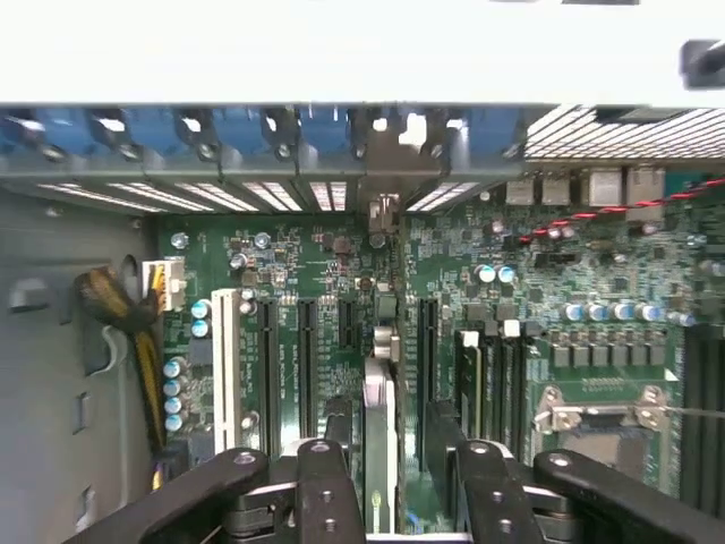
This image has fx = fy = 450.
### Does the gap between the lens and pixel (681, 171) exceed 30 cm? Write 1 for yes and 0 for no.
0

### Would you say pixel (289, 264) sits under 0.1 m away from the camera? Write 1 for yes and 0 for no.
0

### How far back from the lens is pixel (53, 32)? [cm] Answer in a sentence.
In camera coordinates, pixel (53, 32) has a depth of 7.6 cm.

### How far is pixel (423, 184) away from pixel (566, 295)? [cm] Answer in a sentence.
A straight line from pixel (423, 184) to pixel (566, 295) would be 13.9 cm long.

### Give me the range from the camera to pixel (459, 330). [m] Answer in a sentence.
The distance between the lens and pixel (459, 330) is 0.231 m.

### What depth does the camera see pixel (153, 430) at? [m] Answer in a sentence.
Pixel (153, 430) sits 0.222 m from the camera.

